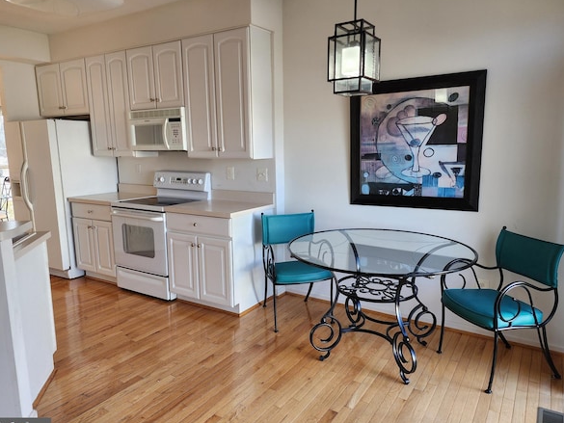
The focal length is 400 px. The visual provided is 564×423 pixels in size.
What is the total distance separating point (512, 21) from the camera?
8.19 ft

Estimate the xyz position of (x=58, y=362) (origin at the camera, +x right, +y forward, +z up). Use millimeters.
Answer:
(-1440, 2602, -974)

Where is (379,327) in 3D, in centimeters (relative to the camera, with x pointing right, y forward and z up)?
(74, 307, -88)

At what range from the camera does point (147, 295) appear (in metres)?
3.73

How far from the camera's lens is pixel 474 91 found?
8.65 feet

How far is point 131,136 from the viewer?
3.90 metres

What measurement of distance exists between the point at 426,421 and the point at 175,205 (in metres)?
2.43

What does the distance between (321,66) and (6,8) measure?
2.81 m

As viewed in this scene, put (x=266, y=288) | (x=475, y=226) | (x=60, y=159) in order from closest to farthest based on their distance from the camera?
1. (x=475, y=226)
2. (x=266, y=288)
3. (x=60, y=159)

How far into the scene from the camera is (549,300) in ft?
8.50

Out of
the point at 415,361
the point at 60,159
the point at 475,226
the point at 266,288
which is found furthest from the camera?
the point at 60,159

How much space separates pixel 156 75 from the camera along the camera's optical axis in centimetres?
362

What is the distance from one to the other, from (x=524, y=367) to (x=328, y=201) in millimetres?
1781

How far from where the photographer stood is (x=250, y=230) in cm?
331

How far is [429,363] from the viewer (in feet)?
8.34

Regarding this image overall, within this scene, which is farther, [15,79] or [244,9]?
[15,79]

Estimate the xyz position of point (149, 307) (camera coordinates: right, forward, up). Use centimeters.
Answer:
(-114, 348, -83)

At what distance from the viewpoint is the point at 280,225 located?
325 cm

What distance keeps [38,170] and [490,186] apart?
4.13m

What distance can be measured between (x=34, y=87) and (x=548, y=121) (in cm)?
495

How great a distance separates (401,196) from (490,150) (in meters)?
0.67

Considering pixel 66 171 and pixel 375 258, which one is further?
pixel 66 171

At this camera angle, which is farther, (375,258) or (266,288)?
(266,288)
